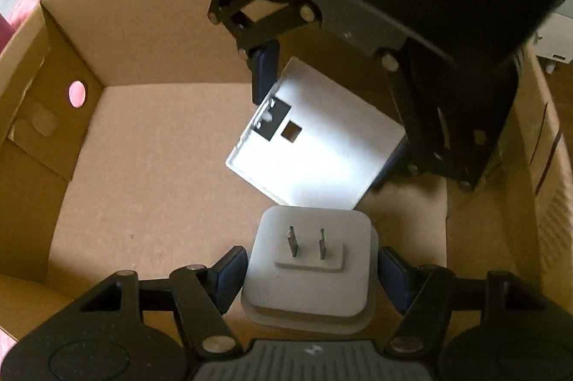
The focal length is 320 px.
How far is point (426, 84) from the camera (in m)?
0.12
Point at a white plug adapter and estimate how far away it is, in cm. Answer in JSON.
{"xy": [311, 277], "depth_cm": 13.0}
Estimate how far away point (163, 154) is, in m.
0.24
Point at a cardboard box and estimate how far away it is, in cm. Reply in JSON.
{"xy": [122, 180], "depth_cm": 23.5}
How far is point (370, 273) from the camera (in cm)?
13.4
